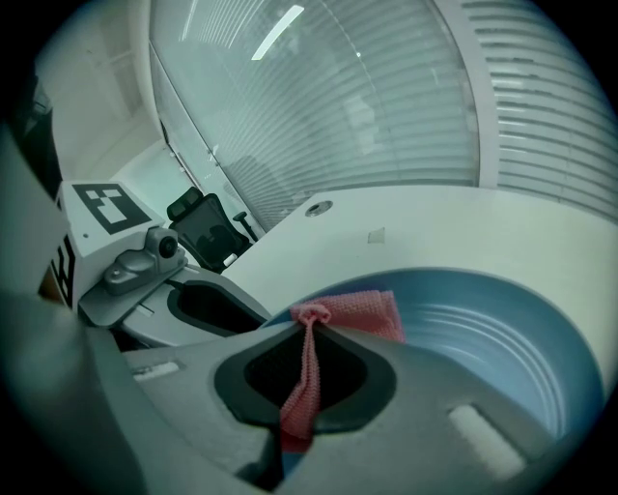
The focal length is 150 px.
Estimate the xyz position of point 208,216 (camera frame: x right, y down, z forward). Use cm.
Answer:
(-81.8, -24.6, 101.1)

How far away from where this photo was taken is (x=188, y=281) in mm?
98

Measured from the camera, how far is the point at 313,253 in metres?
0.21

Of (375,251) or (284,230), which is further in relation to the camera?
(284,230)

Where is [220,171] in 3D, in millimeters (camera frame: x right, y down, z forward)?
(-571, -478, 779)

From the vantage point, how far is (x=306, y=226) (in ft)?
0.92

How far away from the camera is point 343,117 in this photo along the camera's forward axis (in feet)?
0.78

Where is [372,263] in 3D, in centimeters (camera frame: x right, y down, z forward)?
(6.6, 1.8, 14.9)

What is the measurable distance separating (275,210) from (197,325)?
0.70m

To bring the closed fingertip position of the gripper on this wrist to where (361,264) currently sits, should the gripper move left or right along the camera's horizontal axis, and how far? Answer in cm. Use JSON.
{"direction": "right", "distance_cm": 6.3}

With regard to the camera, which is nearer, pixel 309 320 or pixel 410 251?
pixel 309 320

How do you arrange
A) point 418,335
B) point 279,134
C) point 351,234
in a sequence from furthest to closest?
point 279,134, point 351,234, point 418,335

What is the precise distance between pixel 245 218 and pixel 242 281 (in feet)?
2.89

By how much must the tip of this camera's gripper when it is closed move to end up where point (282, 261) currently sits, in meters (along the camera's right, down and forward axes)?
(-0.038, -0.030, 0.121)

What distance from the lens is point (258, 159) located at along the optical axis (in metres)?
0.51

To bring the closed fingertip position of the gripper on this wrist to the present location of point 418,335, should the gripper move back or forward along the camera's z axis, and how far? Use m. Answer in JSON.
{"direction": "back", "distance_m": 0.025}

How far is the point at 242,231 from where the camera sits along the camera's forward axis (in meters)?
1.22

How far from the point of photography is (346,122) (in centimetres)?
24.4

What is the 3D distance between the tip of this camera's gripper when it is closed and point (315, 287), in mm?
56

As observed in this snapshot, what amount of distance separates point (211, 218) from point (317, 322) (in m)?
1.26

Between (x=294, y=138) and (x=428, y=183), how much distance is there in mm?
350

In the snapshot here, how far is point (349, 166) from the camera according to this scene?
0.32m

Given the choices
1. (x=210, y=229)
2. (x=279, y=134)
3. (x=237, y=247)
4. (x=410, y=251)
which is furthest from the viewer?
(x=237, y=247)

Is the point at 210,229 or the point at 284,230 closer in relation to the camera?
the point at 284,230

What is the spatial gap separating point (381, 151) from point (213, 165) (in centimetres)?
98.9

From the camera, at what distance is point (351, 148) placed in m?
0.28

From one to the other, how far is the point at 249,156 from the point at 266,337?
2.194ft
